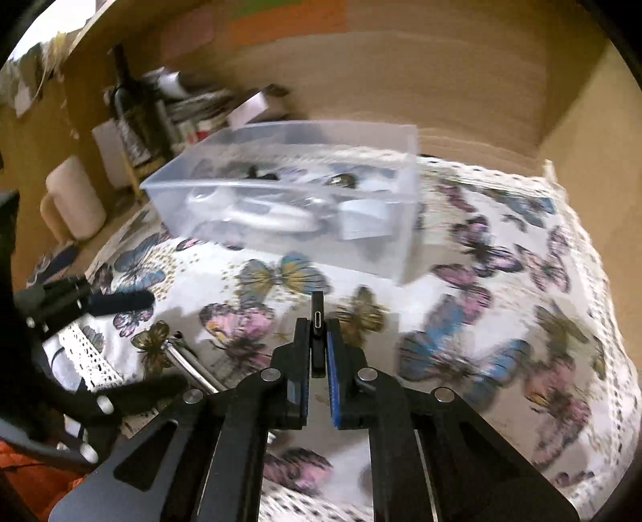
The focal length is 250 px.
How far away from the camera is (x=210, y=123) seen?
313 mm

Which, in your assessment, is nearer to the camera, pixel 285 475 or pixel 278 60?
pixel 285 475

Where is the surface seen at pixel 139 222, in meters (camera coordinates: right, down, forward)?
(-0.253, -0.063, 0.288)

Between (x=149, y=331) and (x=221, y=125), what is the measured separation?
0.325m

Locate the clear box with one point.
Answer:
(281,189)

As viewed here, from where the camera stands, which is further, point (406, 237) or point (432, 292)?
point (432, 292)

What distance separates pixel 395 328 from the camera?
155mm

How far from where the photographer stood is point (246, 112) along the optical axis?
0.315 meters

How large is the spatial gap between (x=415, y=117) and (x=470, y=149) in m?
0.103

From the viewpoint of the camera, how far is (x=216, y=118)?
31.7 cm

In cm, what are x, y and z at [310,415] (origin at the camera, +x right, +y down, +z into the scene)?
(-0.2, 8.4, 12.3)

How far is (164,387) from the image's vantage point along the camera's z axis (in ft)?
0.325

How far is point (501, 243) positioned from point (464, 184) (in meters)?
0.110

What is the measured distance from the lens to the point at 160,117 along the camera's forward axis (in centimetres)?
28.6

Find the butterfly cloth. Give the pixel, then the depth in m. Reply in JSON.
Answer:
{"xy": [462, 321], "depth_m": 0.149}

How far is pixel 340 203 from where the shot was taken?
14.6 centimetres

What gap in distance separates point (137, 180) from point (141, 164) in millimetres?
86

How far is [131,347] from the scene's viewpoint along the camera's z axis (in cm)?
15.9

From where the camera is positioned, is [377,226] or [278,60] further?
[278,60]
